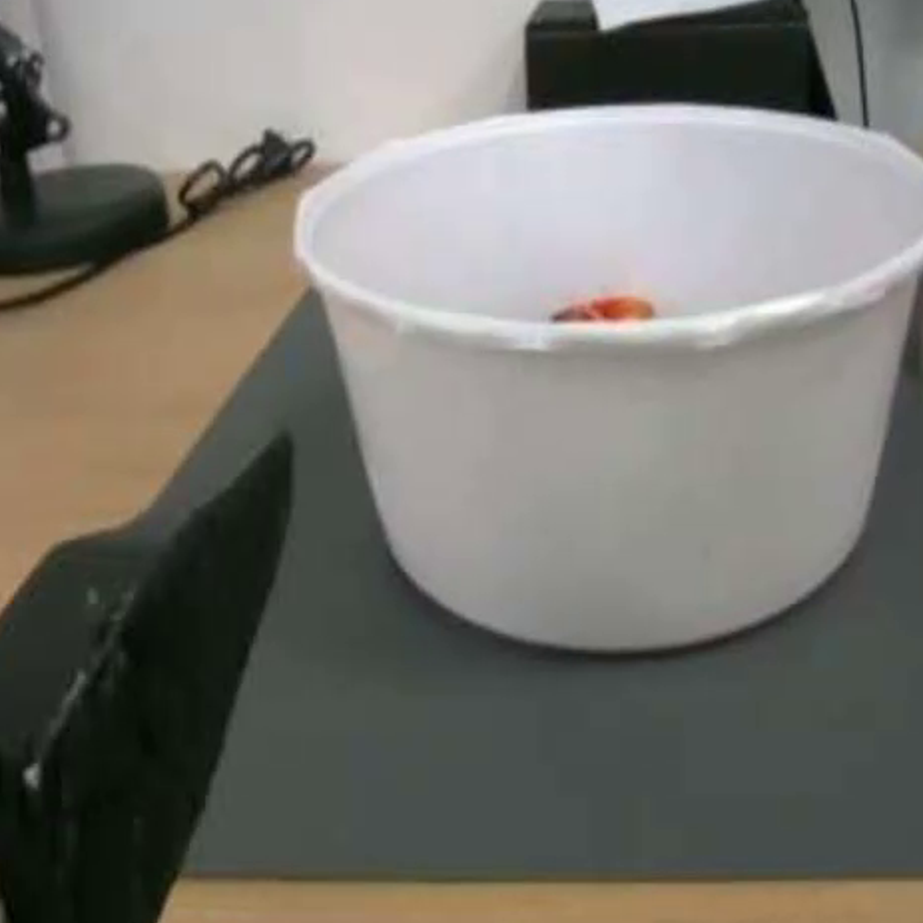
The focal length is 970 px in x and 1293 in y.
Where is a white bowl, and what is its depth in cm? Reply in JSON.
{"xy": [591, 485], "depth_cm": 27.0}
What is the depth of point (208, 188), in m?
0.734
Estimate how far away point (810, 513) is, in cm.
30.0
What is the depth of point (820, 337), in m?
0.263
